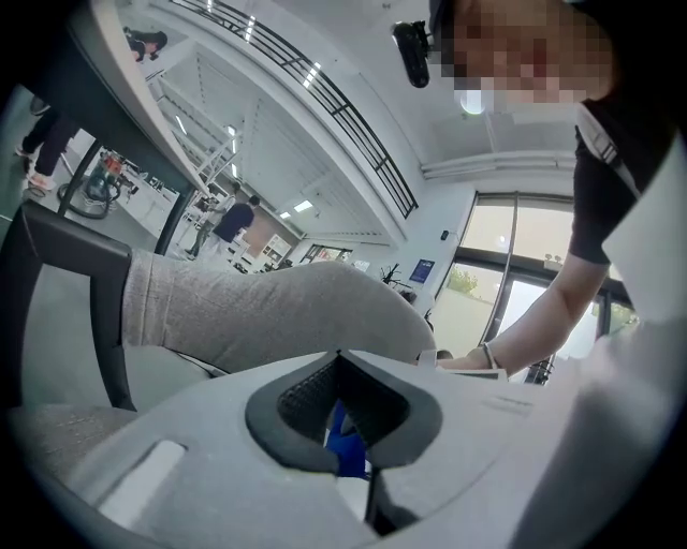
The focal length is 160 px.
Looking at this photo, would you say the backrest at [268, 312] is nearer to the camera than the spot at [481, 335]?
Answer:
Yep.
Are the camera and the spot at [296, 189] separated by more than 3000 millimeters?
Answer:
Yep.
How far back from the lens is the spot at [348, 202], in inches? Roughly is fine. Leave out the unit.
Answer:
134
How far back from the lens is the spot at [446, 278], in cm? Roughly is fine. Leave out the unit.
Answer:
255
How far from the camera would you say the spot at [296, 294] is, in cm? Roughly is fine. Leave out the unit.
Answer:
25
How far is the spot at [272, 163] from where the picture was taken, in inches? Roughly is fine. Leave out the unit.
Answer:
140
